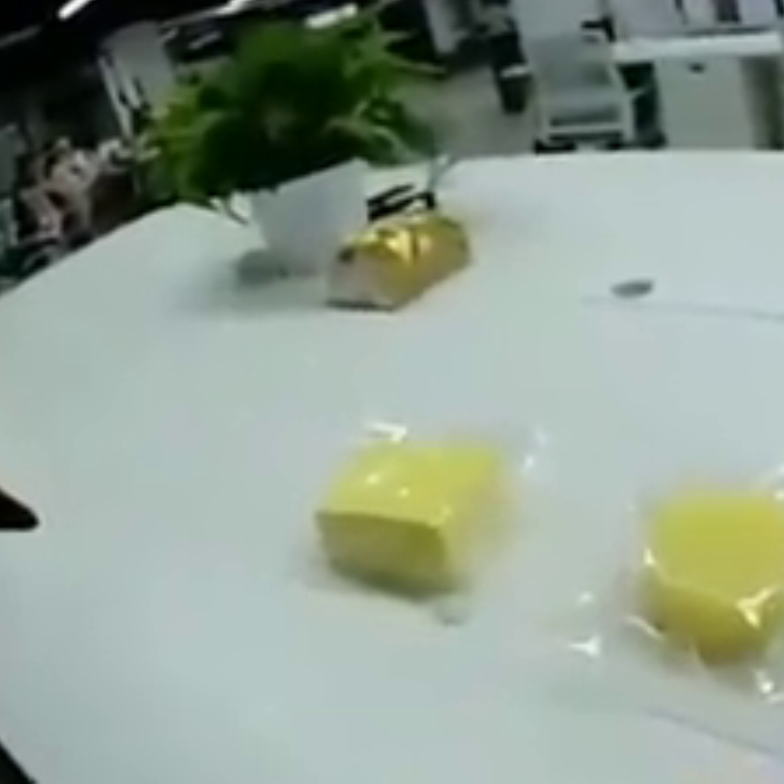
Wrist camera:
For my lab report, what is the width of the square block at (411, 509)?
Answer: Somewhere near 98mm.
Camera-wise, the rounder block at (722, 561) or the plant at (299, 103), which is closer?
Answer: The rounder block, I think.
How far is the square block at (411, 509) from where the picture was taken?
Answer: Its depth is about 376mm.
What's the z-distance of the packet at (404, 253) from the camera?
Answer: About 731mm.
